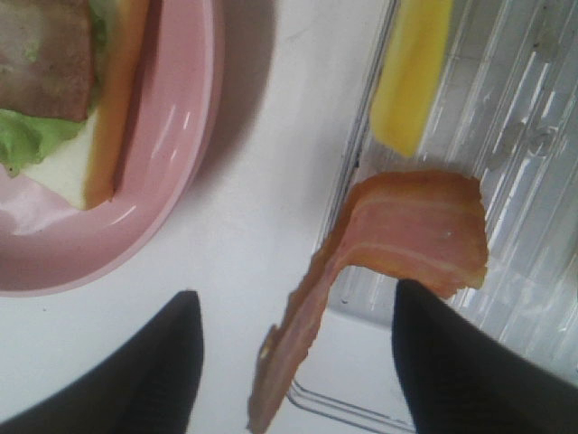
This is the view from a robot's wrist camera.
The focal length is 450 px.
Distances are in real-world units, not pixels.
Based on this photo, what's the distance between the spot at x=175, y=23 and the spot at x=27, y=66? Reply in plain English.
Straight-line distance, the spot at x=175, y=23 to the spot at x=27, y=66: 2.0 inches.
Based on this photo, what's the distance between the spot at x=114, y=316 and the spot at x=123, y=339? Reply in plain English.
Straight-line distance, the spot at x=114, y=316 to the spot at x=123, y=339: 0.5 inches.
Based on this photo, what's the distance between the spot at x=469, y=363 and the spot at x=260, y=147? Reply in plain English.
Straight-line distance, the spot at x=469, y=363 to the spot at x=260, y=147: 4.9 inches.
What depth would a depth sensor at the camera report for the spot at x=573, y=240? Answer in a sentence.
The camera is separated from the spot at x=573, y=240 by 6.8 inches.
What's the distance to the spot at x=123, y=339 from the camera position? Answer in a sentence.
The camera sees the spot at x=123, y=339 at a depth of 9.0 inches.
